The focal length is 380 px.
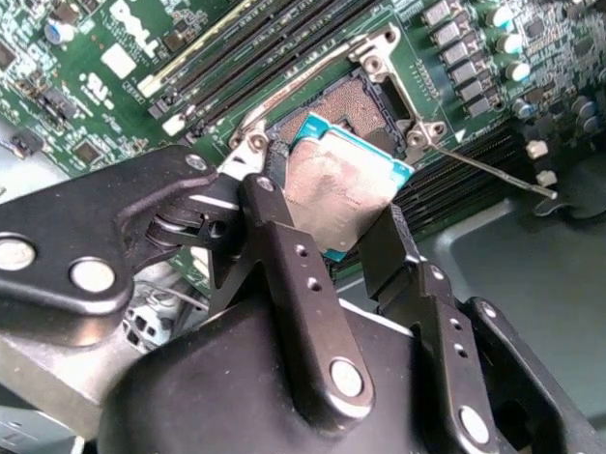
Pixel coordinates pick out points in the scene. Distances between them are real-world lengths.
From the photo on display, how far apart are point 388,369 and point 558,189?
0.630 feet

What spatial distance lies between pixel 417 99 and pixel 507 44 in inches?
1.81

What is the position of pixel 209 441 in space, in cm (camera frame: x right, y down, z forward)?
(-1.2, 2.9, 5.0)

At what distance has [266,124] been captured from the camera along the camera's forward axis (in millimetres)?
203

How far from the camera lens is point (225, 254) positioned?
11.1cm

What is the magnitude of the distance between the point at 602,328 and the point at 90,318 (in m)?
0.19

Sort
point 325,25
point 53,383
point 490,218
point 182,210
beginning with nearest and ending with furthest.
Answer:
point 53,383 → point 182,210 → point 325,25 → point 490,218

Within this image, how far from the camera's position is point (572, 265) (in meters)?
0.18

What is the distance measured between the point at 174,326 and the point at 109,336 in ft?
0.89

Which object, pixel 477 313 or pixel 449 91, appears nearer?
pixel 477 313

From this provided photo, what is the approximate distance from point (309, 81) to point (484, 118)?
95mm

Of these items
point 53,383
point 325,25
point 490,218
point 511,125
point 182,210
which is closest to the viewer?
point 53,383

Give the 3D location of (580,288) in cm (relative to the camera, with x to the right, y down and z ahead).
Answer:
(12.6, 2.8, 17.4)

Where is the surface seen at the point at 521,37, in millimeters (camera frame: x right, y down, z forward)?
(103, -90, 179)

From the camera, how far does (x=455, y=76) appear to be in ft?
0.60

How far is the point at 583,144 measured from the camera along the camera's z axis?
0.21 meters

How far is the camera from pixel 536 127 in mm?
199

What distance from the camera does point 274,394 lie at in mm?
61

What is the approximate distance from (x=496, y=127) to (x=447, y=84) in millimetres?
38

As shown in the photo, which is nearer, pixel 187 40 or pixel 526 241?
pixel 187 40

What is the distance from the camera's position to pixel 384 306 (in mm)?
127

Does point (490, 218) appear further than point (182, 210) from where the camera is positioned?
Yes

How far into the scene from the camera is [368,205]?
148 millimetres
